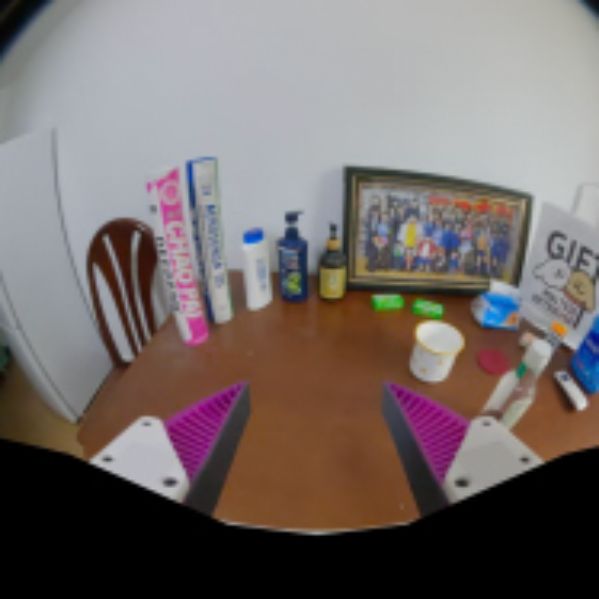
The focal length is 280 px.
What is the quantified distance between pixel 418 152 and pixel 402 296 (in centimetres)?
42.0

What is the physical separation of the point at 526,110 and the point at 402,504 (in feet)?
3.612

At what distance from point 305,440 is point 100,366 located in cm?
133.3

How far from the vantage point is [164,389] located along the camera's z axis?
0.495 m

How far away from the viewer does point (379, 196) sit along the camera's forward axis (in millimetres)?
688

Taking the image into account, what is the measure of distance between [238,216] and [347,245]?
0.340 meters

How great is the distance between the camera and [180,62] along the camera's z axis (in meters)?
0.558

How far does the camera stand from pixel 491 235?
673mm

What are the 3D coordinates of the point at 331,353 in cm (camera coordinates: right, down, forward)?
(6.6, 11.6, 58.3)

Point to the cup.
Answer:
[437,350]

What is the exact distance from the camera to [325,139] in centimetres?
67.2

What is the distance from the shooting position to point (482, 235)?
2.227 ft

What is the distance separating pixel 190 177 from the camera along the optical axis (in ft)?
1.593

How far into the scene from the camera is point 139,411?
441 millimetres

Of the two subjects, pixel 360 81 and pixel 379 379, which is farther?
pixel 360 81

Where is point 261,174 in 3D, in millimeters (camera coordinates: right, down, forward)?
(-115, -354, 740)

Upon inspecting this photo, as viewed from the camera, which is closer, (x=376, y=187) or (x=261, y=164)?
(x=376, y=187)

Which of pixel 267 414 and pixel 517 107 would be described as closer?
pixel 267 414
